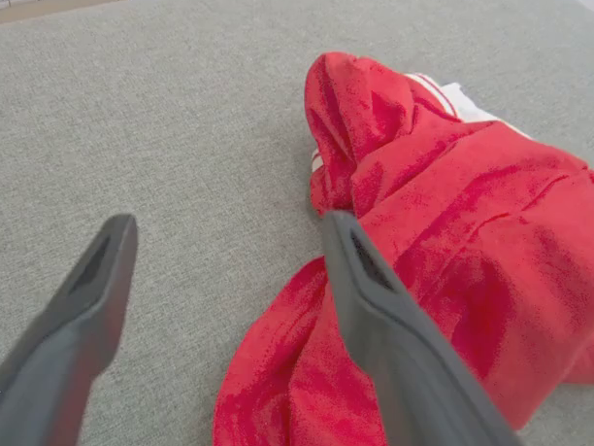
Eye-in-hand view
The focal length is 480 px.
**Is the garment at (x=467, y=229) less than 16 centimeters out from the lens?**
No

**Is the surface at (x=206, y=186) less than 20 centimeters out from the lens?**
No

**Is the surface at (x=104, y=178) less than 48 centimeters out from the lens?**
Yes

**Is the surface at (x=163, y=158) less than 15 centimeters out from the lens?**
No

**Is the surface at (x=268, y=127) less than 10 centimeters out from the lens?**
No

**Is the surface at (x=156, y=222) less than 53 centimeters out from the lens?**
Yes

